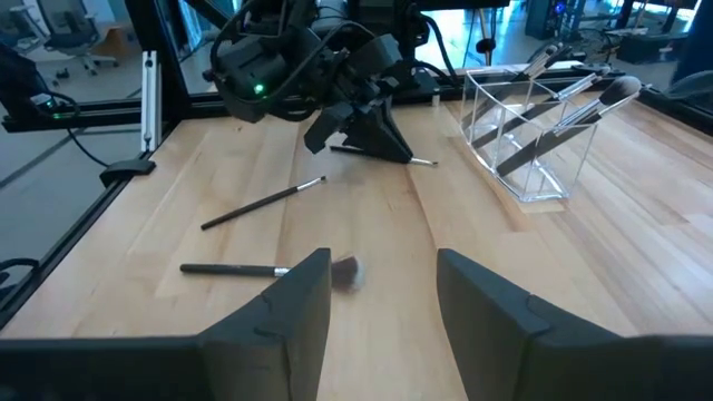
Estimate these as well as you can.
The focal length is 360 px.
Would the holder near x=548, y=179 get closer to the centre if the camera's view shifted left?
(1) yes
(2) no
2

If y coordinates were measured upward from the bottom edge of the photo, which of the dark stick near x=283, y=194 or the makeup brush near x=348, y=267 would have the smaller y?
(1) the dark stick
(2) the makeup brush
2

